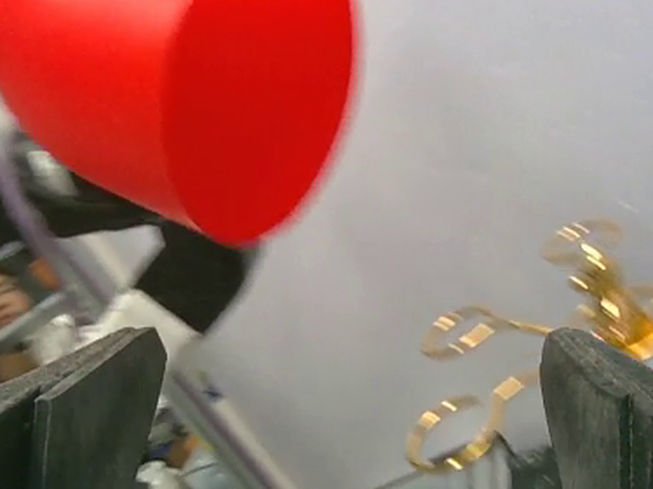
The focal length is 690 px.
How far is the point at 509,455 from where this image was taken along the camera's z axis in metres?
0.789

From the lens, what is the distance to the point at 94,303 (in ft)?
2.570

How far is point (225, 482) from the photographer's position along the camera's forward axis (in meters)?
0.926

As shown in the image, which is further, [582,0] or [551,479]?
[551,479]

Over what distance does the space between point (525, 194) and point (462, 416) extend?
0.285 meters

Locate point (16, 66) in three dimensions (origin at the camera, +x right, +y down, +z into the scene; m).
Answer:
(-0.079, -0.045, 0.182)

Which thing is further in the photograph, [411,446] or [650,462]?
[411,446]

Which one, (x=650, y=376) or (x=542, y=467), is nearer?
(x=650, y=376)

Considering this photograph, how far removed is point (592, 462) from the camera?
0.111 m

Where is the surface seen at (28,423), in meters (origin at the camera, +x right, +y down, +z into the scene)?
(-0.040, 0.024, 0.095)

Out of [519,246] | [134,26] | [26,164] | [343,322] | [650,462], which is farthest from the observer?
[343,322]

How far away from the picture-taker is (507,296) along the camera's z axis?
0.743 m

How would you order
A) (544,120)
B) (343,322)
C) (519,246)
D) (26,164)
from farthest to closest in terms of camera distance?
(343,322), (519,246), (544,120), (26,164)

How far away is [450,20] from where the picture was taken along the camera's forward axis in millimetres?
654

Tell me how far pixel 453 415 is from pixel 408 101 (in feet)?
1.230

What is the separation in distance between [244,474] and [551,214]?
0.478 metres

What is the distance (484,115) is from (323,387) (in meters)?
0.375

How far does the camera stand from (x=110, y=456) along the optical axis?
0.122 m

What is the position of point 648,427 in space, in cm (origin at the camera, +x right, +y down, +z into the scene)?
(4.4, 2.5, 8.9)

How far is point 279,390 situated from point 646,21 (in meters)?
0.573

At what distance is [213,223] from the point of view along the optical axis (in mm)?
178

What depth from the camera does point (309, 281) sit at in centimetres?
78.3

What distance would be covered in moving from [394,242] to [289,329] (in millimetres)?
168
